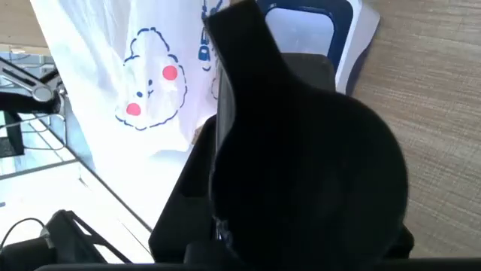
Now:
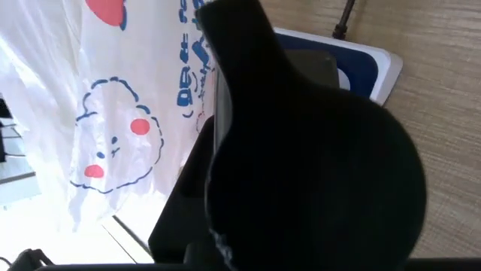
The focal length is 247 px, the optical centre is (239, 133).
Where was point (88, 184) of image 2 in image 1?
[128, 121]
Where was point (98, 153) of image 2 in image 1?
[137, 93]
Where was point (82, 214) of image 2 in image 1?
[121, 151]
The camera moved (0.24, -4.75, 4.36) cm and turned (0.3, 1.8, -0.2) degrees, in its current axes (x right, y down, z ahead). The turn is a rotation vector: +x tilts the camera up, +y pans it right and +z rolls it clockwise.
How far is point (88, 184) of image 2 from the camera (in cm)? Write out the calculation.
In image 1: (128, 121)
Lens distortion: small
With the camera's turn undone = (128, 121) rotated by (-0.3, -1.8, 0.2) degrees = (119, 122)
Shift in y = 122 − 184 = -62 px
Pixels from centre = 122 − 133 = -11 px
Depth = (focal length × move down − pixels from centre × move ahead) / shift = (247 × (-4.75) − (-11) × 4.36) / (-62) = (-1173.25 − (-47.96)) / (-62) = -1125.29 / (-62) = 18.1 cm
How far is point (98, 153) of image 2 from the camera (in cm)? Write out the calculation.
In image 1: (137, 93)
Lens distortion: small
With the camera's turn undone = (137, 93) rotated by (-0.3, -1.8, 0.2) degrees = (128, 93)
Shift in y = 93 − 153 = -60 px
Pixels from centre = 93 − 133 = -40 px
Depth = (focal length × move down − pixels from centre × move ahead) / shift = (247 × (-4.75) − (-40) × 4.36) / (-60) = (-1173.25 − (-174.4)) / (-60) = -998.85 / (-60) = 16.6 cm
